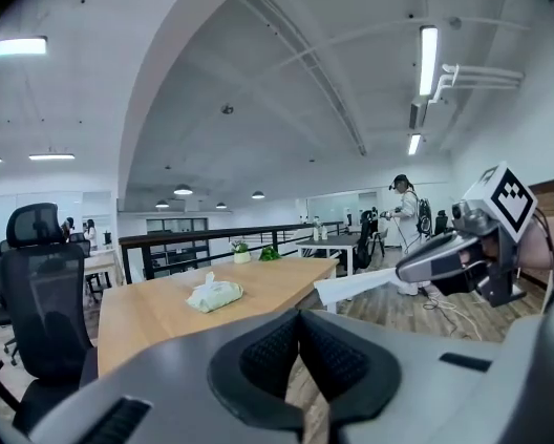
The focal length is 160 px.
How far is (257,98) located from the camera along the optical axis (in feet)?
9.175

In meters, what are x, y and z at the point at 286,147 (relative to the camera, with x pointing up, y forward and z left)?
(2.347, 4.772, -0.278)

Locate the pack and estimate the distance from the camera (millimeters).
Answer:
(214, 297), 461 millimeters

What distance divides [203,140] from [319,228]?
12.558 feet

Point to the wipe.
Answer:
[352,289]

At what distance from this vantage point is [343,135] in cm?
408.9

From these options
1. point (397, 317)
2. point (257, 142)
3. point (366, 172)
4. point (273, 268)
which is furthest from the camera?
point (366, 172)

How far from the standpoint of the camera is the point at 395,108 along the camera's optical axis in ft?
8.511

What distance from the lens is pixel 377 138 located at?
395.4 centimetres

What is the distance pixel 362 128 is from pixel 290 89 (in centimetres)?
229.8

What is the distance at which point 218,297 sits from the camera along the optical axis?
18.53 inches

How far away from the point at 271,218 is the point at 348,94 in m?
4.489

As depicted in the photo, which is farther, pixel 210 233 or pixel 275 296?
pixel 210 233

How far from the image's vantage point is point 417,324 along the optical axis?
987 mm

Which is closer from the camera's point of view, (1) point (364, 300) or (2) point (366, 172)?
(1) point (364, 300)

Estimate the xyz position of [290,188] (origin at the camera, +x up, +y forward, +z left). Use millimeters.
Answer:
(1248, 5813, -472)

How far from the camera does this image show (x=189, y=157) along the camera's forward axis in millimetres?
4544

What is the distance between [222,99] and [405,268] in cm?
378.7

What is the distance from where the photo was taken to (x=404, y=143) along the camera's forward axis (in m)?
3.881
